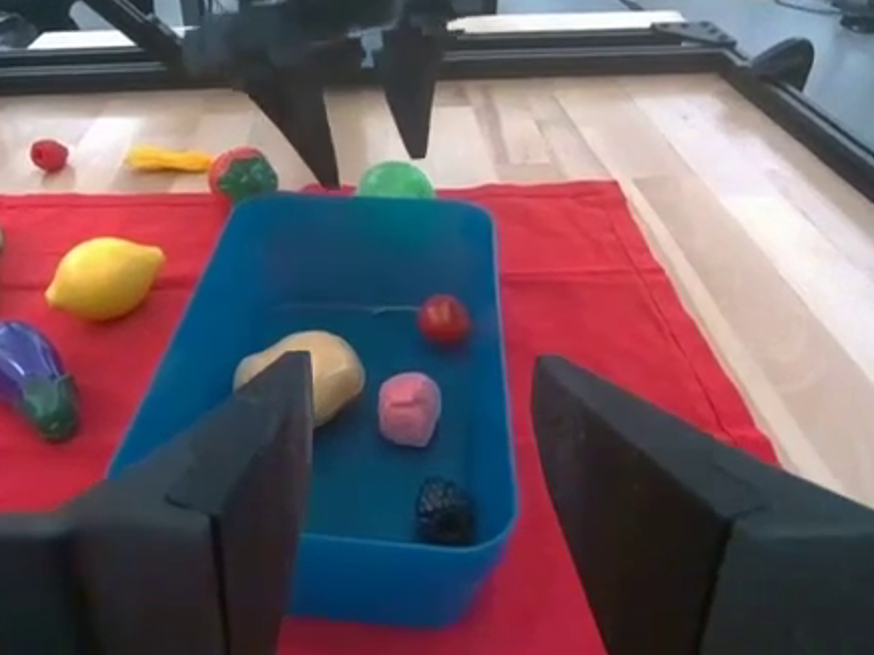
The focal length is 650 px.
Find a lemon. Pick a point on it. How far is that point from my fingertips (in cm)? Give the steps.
Where the fingertips would meet: pixel (423, 402), depth ~ 10.9 cm
Lemon: pixel (105, 275), depth ~ 33.8 cm
Forward = object depth - fingertip depth = 33.8 - 10.9 = 22.9 cm
Right of the fingertips ~ -14.4 cm
Down from the fingertips ~ -2.7 cm
Total distance = sqrt(forward**2 + right**2 + down**2) = sqrt(22.9**2 + (-14.4)**2 + (-2.7)**2) = 27.2 cm
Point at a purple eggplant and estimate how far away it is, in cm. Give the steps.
Pixel: (21, 375)
Opposite edges: (10, 405), (53, 347)
Size in the image = sqrt((53 - 10)**2 + (405 - 347)**2) = 72 px
True size ~ 3.1 cm
Distance from the camera = focal length * true size / size in the image = 650 * 3.1 / 72 = 28.0 cm
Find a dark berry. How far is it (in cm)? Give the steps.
Pixel: (444, 507)
Opposite edges: (417, 510), (474, 510)
Size in the image = 474 - 417 = 57 px
True size ~ 2.1 cm
Distance from the camera = focal length * true size / size in the image = 650 * 2.1 / 57 = 23.9 cm
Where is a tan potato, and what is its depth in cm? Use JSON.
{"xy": [335, 363], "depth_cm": 28.0}
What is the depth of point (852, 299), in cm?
35.2
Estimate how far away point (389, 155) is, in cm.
50.0
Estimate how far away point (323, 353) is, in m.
0.283
